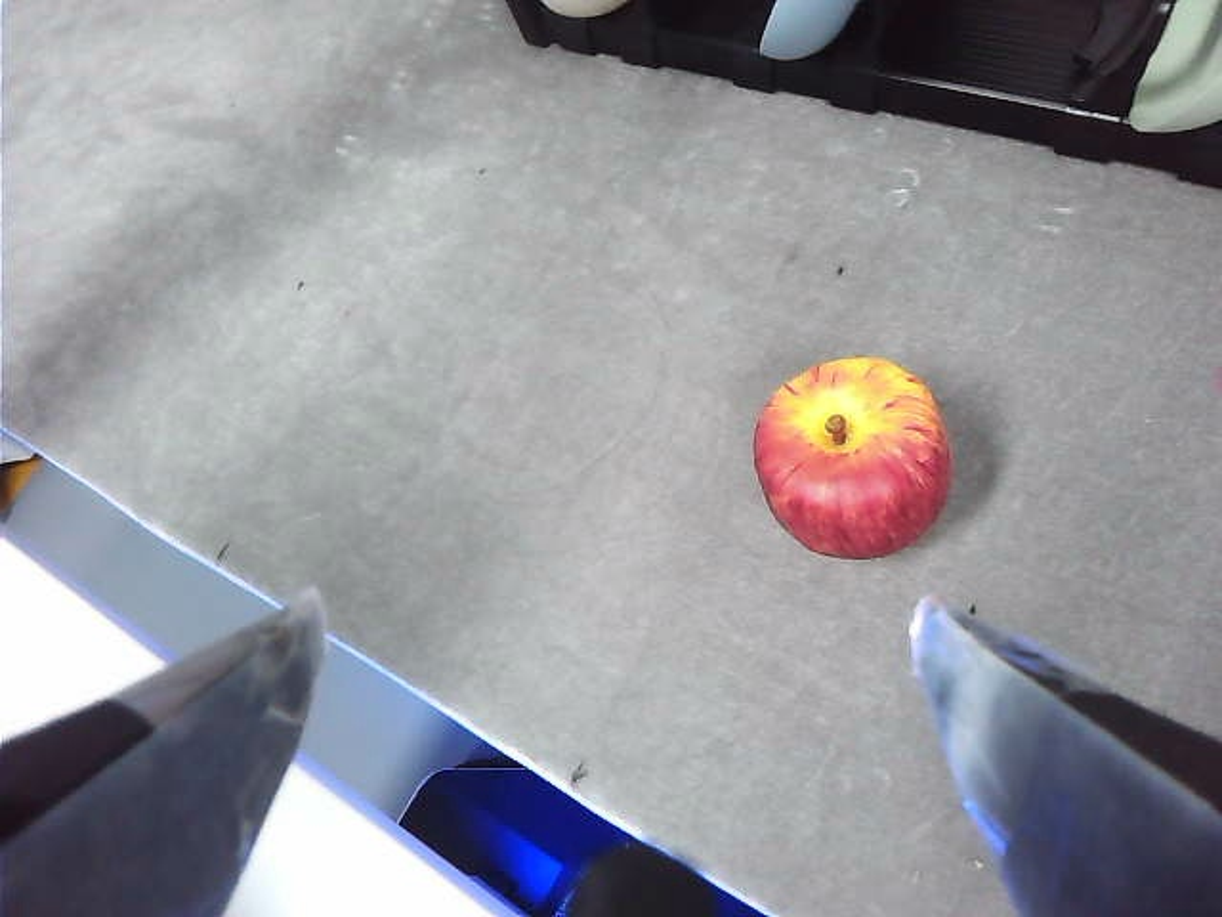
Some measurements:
Judging by the image, how wide do you think the apple is?

6.6 cm.

The table and the apple: which is further from the camera?

The table.

